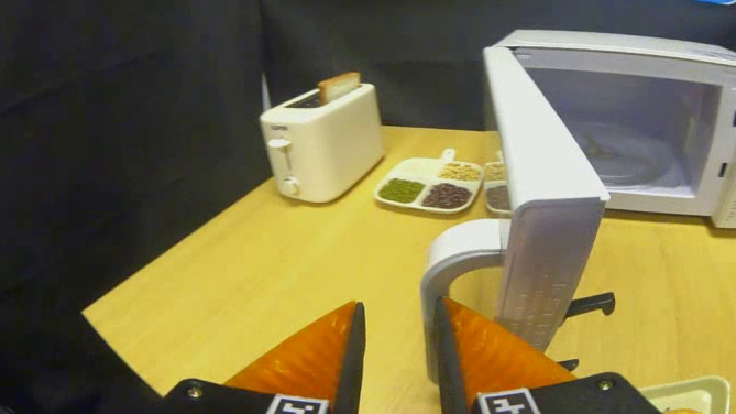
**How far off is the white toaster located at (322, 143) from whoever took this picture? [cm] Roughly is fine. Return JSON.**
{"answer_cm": 52}

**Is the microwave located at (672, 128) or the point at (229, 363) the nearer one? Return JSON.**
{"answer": "point at (229, 363)"}

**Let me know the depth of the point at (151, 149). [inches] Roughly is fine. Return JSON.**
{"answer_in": 28}

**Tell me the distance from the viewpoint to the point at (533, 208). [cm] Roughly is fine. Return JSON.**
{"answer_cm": 10}

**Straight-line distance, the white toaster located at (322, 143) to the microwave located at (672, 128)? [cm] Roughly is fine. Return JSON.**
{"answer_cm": 56}

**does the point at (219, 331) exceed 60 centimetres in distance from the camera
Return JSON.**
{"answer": false}

